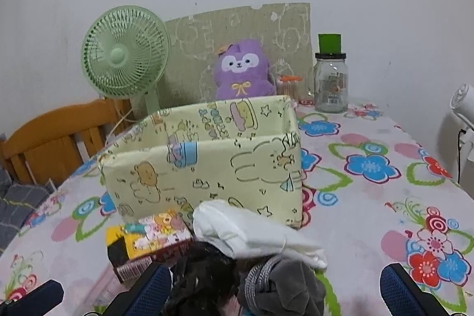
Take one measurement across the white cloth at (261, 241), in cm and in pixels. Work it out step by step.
Real size ≈ 10.9 cm
Opposite edges: (193, 216), (326, 266)
Size in pixels = √((326 − 193)² + (266 − 216)²) = 142 px
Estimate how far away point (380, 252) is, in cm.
21.1
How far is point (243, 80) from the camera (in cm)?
53.5
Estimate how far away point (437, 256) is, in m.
0.194
